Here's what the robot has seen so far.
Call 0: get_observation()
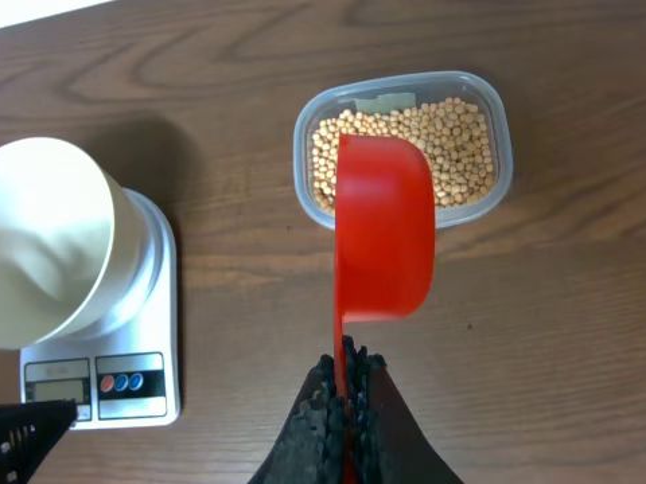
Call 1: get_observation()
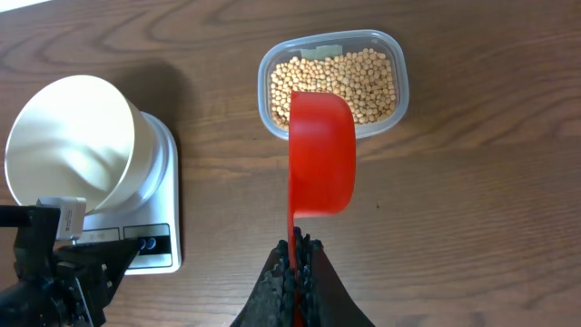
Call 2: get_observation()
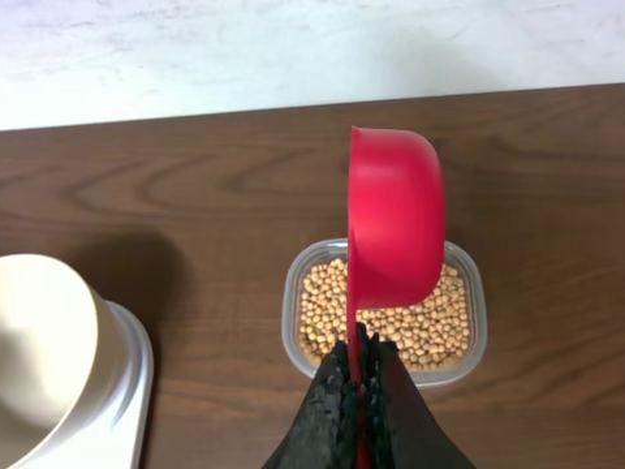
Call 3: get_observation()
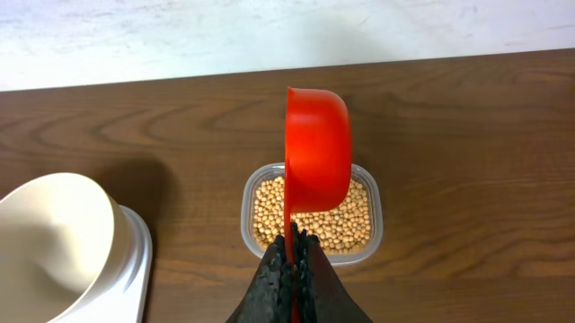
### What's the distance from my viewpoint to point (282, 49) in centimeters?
47.3 cm.

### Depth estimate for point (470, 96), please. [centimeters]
46.8 cm.

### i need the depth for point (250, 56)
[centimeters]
48.3 cm.

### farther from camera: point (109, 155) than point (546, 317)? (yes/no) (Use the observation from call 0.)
Yes.

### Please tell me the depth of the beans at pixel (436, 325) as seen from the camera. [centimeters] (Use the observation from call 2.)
33.7 cm.

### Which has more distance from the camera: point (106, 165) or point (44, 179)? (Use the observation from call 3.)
Point (106, 165).

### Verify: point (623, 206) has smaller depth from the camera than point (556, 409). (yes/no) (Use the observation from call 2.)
No.

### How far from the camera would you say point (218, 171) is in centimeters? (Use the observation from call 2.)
49.9 cm.

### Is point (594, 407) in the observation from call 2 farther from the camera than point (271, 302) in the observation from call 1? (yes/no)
Yes.

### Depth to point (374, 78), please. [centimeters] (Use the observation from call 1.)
32.9 cm.

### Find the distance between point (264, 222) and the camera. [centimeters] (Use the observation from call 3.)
35.1 cm.

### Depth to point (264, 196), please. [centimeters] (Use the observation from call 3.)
36.3 cm.

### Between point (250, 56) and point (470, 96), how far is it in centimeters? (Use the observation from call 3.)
36.5 cm.

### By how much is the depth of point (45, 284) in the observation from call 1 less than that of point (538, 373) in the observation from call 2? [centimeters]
9.0 cm.

